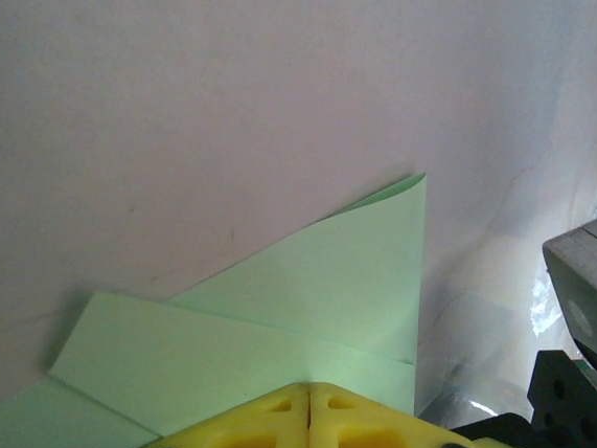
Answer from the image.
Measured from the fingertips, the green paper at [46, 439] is 5.4 cm away.
